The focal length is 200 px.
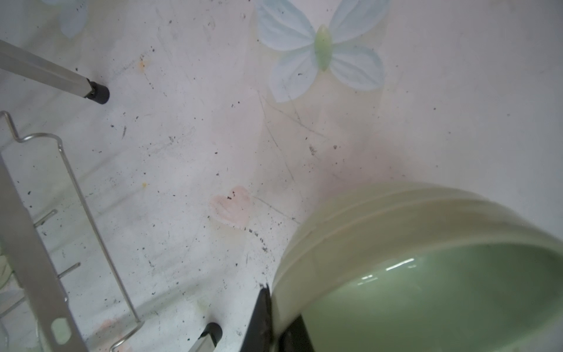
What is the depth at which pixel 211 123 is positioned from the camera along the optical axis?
16.9cm

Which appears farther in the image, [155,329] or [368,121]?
[155,329]

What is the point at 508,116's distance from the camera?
0.436ft

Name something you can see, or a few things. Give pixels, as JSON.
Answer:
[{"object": "green bowl", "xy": [396, 219]}]

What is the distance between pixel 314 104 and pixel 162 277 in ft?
0.631

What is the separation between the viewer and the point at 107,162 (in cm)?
18.7

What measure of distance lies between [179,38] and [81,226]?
192mm

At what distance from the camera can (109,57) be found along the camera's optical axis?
0.610 feet

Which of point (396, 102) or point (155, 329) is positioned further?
point (155, 329)

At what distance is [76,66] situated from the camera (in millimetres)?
192

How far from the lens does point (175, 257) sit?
176 millimetres

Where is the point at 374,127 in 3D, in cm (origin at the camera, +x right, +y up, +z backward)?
(7.4, 4.1, -14.7)

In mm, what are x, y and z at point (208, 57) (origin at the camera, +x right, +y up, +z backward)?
(-58, 103, -169)

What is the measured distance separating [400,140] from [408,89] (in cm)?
3.5

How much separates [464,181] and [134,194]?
0.267 metres

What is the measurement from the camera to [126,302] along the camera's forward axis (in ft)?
0.610

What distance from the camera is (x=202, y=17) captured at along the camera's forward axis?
16.9 centimetres
